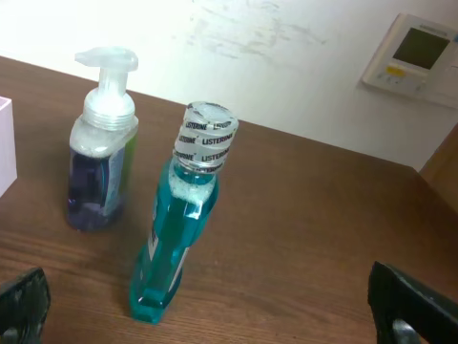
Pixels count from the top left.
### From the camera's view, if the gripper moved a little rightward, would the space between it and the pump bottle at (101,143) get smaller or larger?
Larger

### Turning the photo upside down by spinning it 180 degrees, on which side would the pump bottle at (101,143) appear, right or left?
Right

